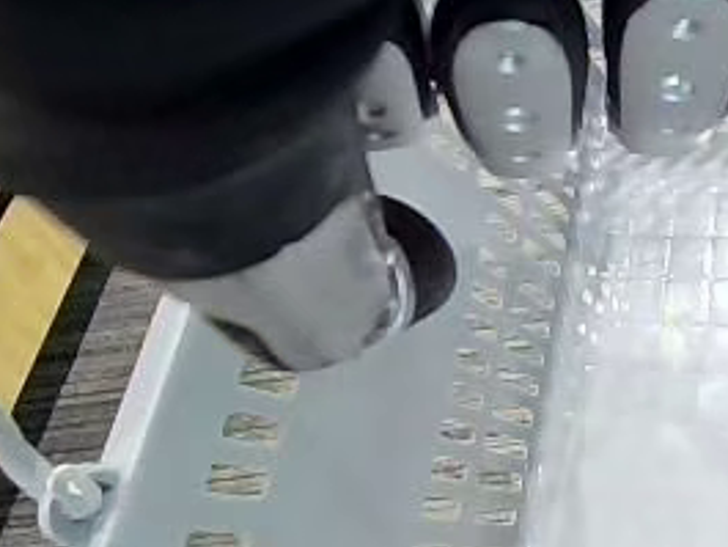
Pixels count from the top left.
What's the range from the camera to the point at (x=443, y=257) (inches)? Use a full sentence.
The estimated depth of the point at (x=443, y=257) from the camera is 5.1 inches.
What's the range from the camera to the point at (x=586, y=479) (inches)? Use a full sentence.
The estimated depth of the point at (x=586, y=479) from the camera is 13.5 inches.
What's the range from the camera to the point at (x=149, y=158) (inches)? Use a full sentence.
The estimated depth of the point at (x=149, y=158) from the camera is 2.7 inches.
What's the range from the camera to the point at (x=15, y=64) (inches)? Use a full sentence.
The estimated depth of the point at (x=15, y=64) from the camera is 2.4 inches.
